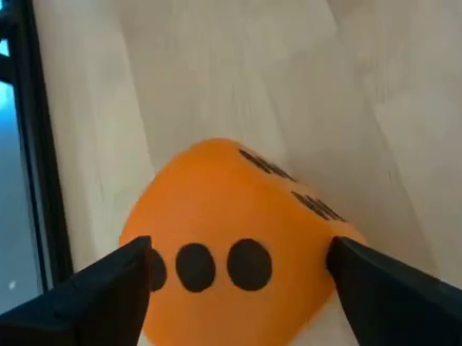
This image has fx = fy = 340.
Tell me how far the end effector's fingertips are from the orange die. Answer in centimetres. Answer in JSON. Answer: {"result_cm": 1.0}
